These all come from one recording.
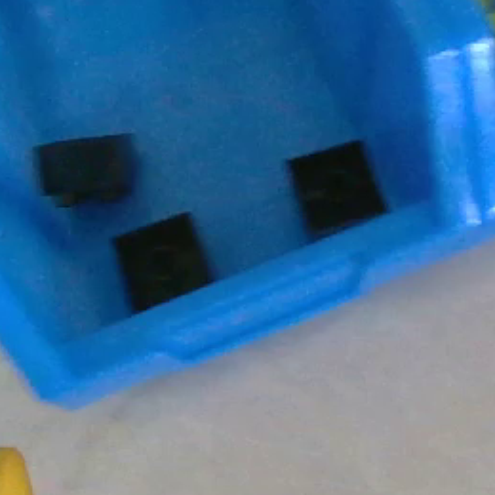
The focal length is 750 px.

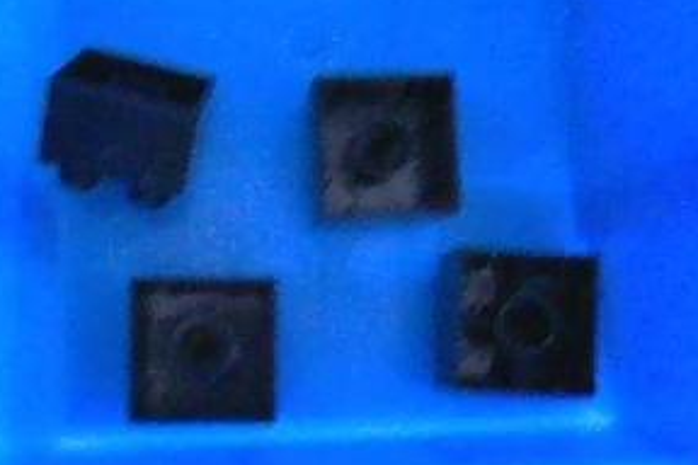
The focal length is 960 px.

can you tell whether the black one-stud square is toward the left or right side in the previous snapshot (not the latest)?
right

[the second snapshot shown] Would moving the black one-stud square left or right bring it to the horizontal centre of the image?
right

